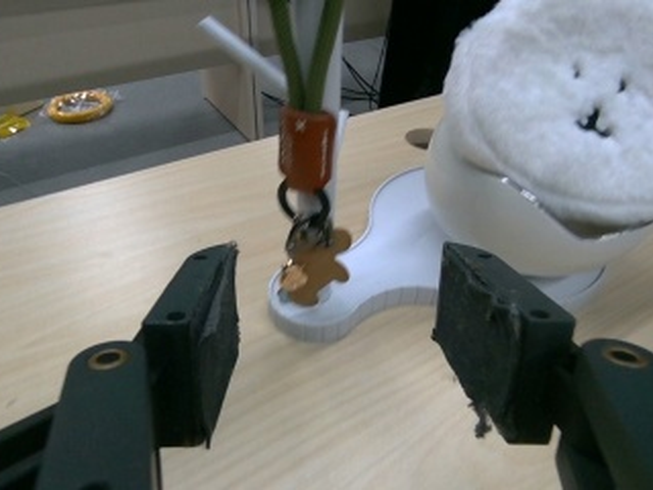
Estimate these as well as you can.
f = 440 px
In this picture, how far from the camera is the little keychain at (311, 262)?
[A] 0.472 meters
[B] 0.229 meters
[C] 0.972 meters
[B] 0.229 meters
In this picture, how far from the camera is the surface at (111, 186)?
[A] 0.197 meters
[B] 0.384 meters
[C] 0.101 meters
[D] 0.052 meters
[B] 0.384 meters
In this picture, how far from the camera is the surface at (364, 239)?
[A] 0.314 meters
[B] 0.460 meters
[A] 0.314 meters
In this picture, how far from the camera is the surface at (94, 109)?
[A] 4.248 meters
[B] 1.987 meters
[B] 1.987 meters
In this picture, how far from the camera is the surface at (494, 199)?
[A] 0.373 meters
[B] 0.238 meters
[B] 0.238 meters
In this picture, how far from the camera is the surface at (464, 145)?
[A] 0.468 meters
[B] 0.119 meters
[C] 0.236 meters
[C] 0.236 meters
